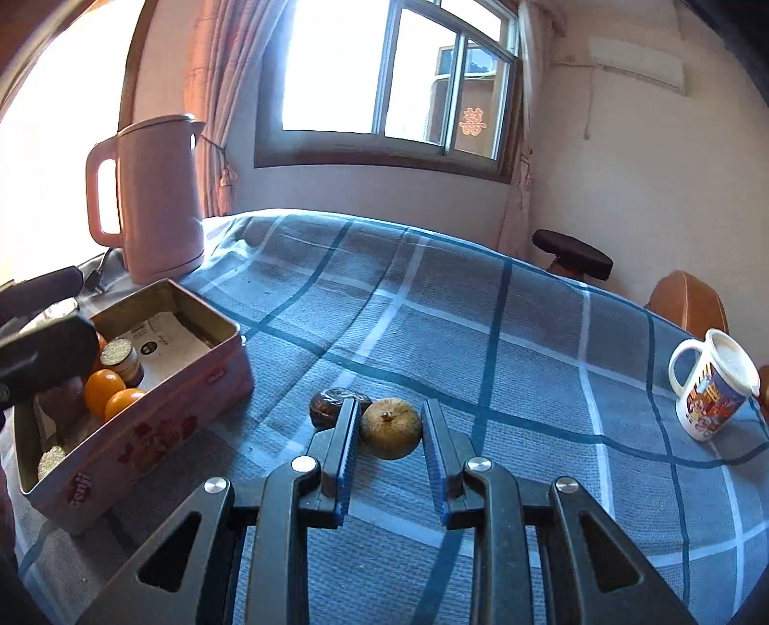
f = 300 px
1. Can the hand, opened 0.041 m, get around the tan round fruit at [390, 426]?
yes
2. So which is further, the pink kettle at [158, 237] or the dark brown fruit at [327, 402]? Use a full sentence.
Of the pink kettle at [158, 237] and the dark brown fruit at [327, 402], the camera is farther from the pink kettle.
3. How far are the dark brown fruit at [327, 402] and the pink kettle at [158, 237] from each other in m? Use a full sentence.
The distance separating the dark brown fruit at [327, 402] and the pink kettle at [158, 237] is roughly 0.347 m.
